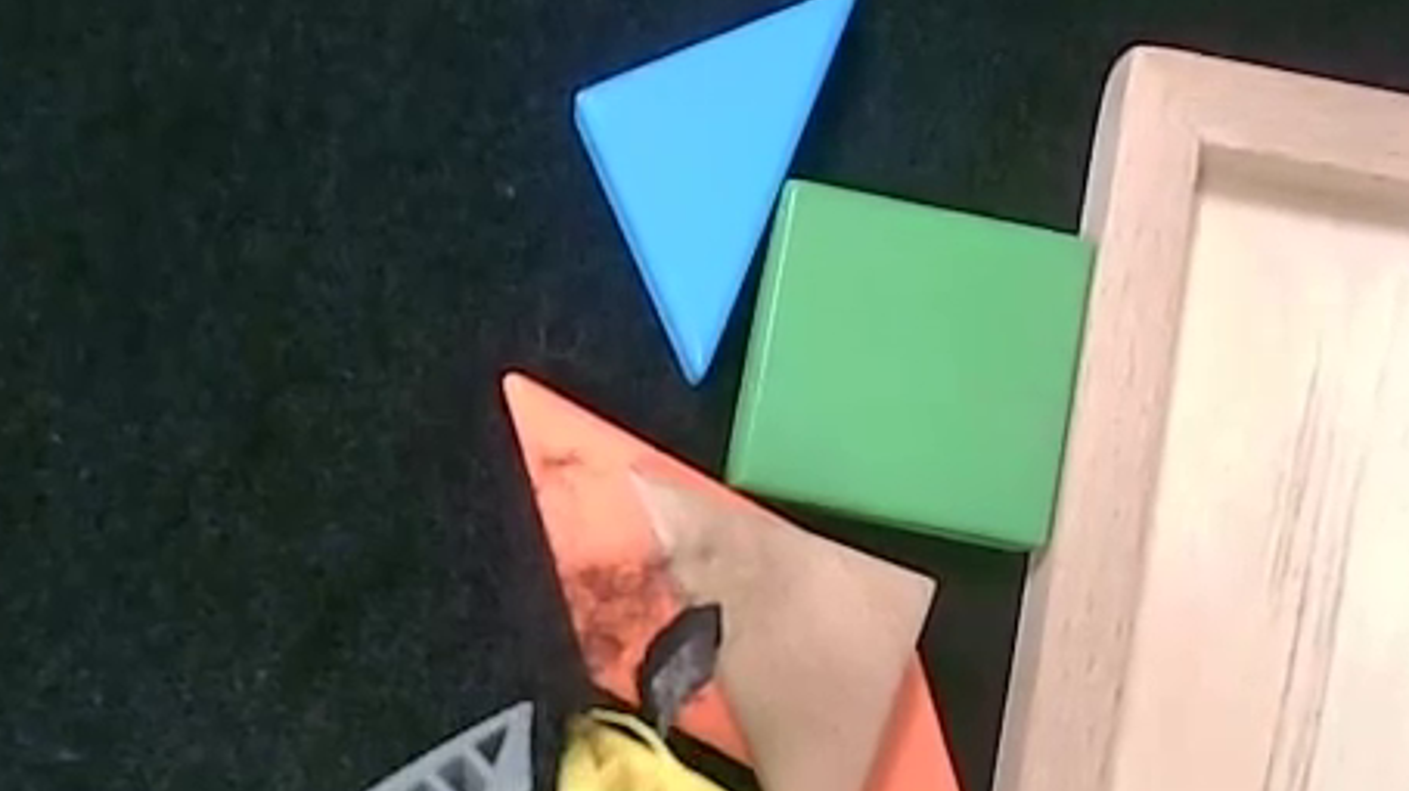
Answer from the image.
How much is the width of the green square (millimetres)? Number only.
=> 35
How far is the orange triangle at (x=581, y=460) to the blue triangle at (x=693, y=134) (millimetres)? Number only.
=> 39
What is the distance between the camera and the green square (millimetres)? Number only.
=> 152
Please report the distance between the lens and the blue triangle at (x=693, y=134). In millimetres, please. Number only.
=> 155
